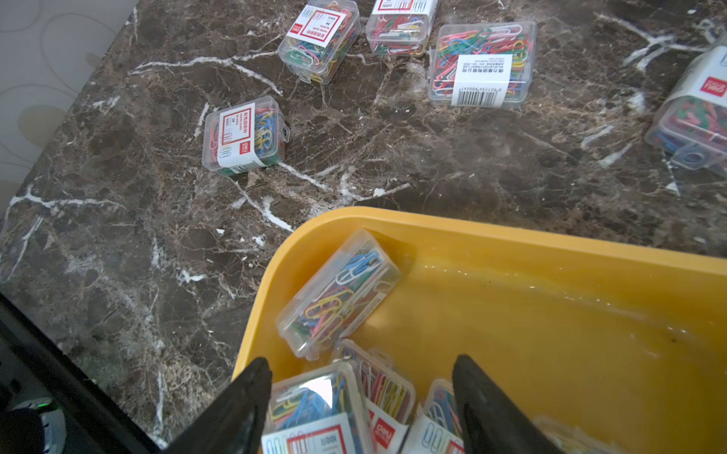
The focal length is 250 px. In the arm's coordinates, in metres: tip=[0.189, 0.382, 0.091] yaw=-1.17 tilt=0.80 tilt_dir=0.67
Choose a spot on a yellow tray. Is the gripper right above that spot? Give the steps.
Yellow tray: at (589, 324)
Where the gripper would land: (395, 345)
Gap right in the image ≈ 0.112 m
Gap up in the image ≈ 0.014 m
Image right, in the arm's axes = (cos(yaw), sin(yaw)) = (cos(-1.17), sin(-1.17)) = (0.390, -0.921)
Image up, in the arm's axes = (-sin(yaw), cos(yaw)) = (0.921, 0.390)
Move = gap right × image right + gap up × image up = 0.112 × (0.390, -0.921) + 0.014 × (0.921, 0.390) = (0.057, -0.098) m
New position = tip + move = (0.189, 0.382) + (0.057, -0.098) = (0.246, 0.284) m
Length of the move = √(0.057² + (-0.098)²) = 0.113 m
Lined up (within 0.02 m)? 0.113 ≥ 0.02, so no
